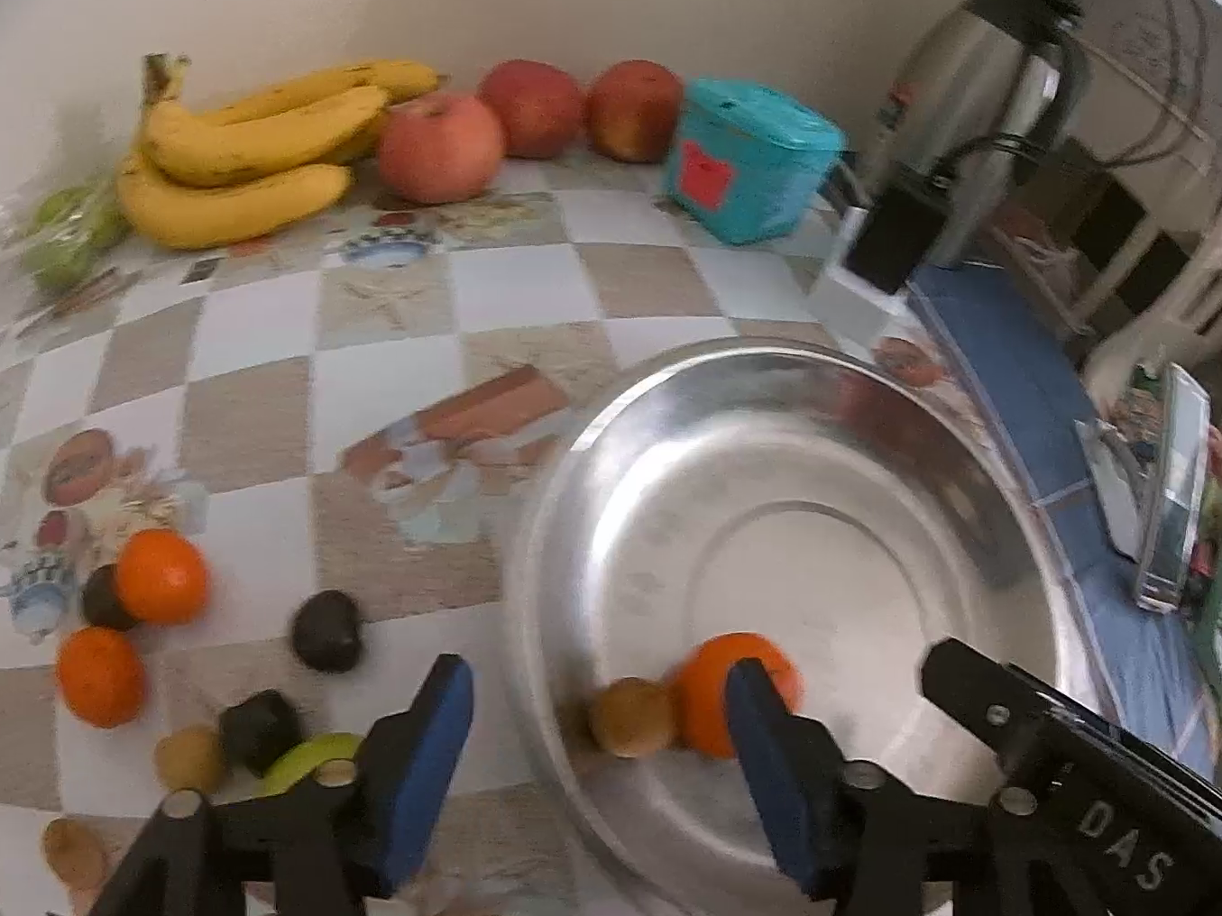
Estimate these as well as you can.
Tell me the width of the small brown fruit in the real world. I need it in cm. Just the number. Answer: 2.6
which of the steel bowl and the small brown fruit does the camera see from farther away Answer: steel bowl
Camera-to-teal box range in cm? Just the number. Answer: 24.1
